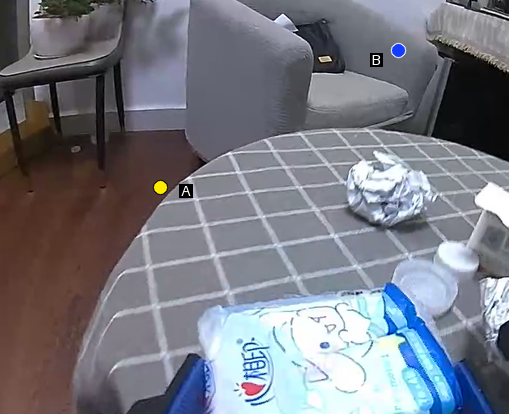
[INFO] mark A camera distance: 1.30 metres
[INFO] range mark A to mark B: 0.90 metres
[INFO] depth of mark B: 1.21 metres
